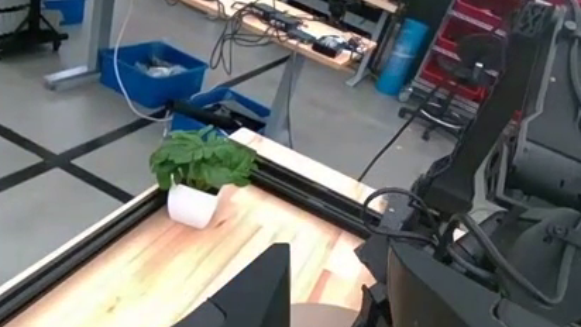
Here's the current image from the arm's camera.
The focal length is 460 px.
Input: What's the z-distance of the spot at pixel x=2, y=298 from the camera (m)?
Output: 0.45 meters.
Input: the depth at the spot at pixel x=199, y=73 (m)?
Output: 2.87 meters.
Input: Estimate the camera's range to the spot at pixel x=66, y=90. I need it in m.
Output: 2.61 meters.
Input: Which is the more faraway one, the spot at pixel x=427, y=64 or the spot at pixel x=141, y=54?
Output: The spot at pixel x=427, y=64.
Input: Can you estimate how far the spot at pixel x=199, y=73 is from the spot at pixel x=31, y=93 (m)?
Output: 0.93 meters.
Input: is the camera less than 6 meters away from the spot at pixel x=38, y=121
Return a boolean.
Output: True
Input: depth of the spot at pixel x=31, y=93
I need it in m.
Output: 2.46 meters.
